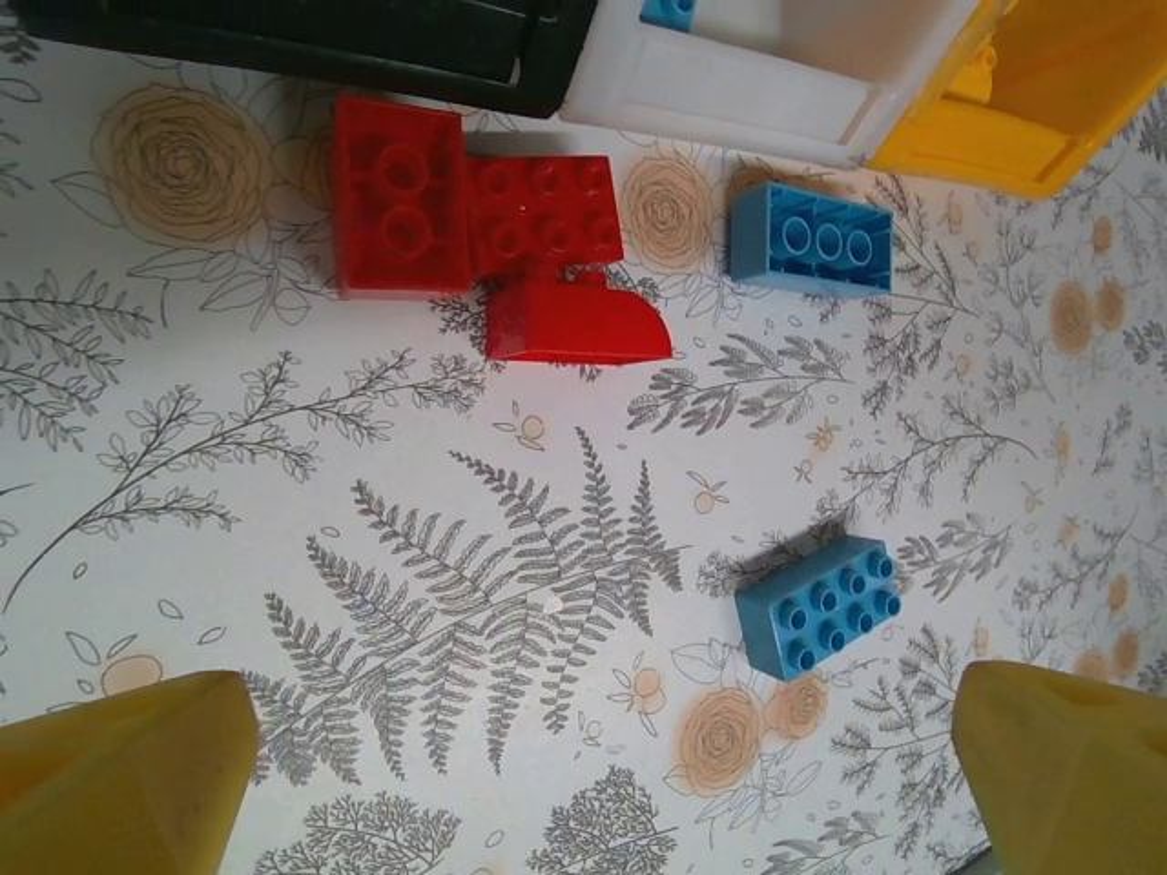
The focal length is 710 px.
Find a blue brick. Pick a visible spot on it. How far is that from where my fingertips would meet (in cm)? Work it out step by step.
Where the fingertips would meet: pixel (603, 698), depth ≈ 9.4 cm
Blue brick: pixel (805, 611), depth ≈ 25.3 cm
Forward = object depth - fingertip depth = 25.3 - 9.4 = 15.9 cm
Right of the fingertips ≈ 7.5 cm
Down from the fingertips ≈ 2.7 cm
Distance = √(forward² + right² + down²) = √(15.9² + 7.5² + 2.7²) = 17.8 cm
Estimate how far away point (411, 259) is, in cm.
18.6
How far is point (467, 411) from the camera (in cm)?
21.6
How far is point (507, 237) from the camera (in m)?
0.200
